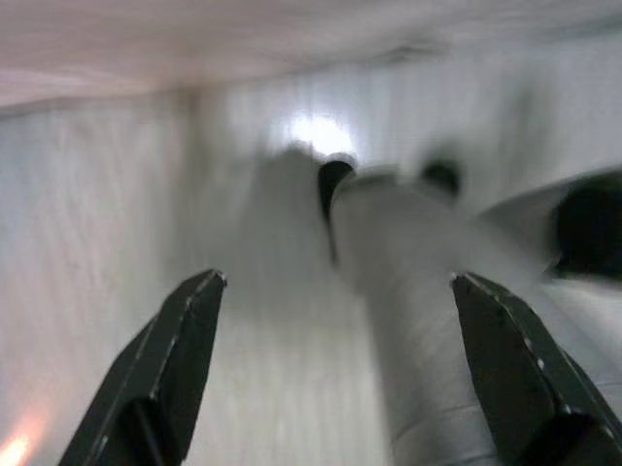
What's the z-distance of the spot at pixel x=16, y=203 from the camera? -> Around 631 mm
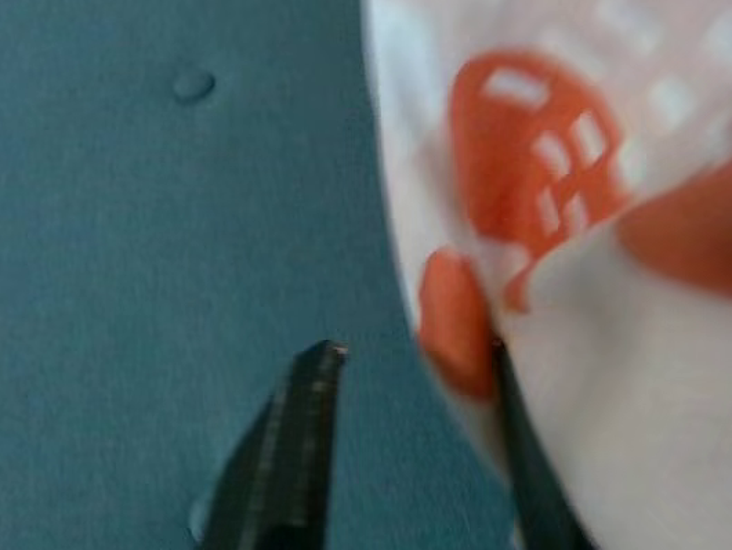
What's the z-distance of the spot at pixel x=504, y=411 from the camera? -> Around 80 mm
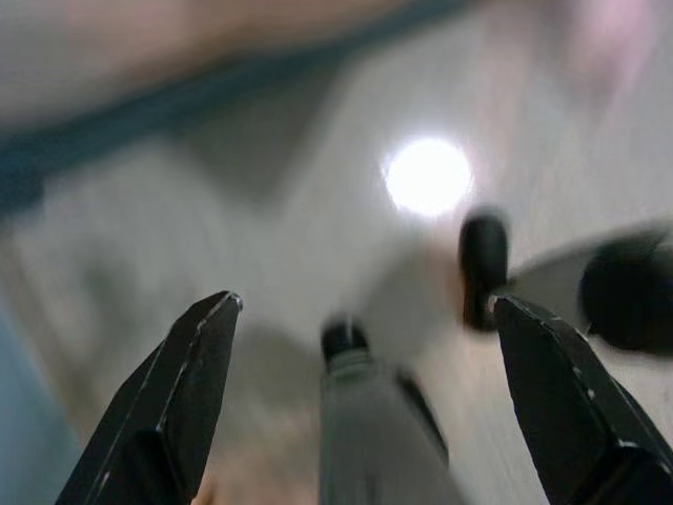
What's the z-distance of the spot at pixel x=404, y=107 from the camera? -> Around 620 mm
